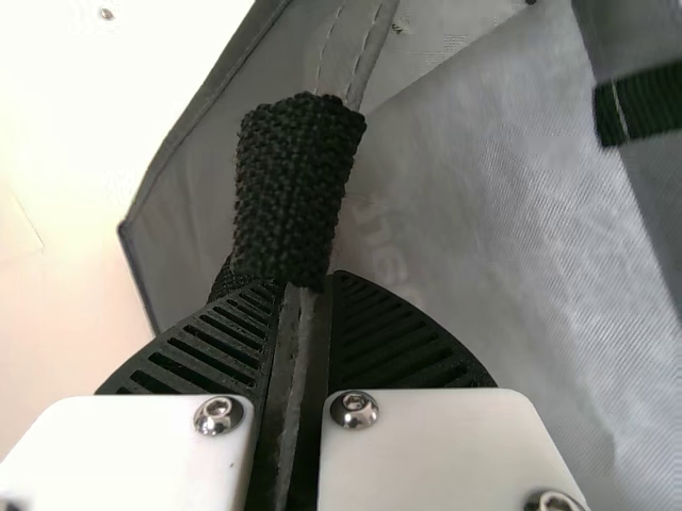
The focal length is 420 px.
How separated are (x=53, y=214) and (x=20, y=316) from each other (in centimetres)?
10.4

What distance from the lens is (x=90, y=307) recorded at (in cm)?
40.2

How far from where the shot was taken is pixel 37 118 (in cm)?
43.2

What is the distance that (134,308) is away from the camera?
0.42m

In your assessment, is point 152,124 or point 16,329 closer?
point 16,329

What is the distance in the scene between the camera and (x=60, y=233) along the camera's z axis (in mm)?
409

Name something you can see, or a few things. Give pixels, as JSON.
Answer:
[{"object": "handle strap", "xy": [293, 192]}]

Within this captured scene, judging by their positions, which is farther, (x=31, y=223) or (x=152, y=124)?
(x=152, y=124)

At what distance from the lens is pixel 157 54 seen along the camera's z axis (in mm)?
490

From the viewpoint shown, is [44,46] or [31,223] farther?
[44,46]

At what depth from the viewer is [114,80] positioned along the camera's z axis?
0.48 metres

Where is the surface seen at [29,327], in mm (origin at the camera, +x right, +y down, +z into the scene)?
(-282, 66, 374)

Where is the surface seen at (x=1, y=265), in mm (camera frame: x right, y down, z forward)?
(-311, 10, 379)

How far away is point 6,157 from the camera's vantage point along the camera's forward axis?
1.338ft

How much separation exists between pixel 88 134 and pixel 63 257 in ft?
0.47

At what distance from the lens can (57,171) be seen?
0.42 meters

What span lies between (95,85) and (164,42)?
9.4cm

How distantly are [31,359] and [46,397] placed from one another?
0.120 ft
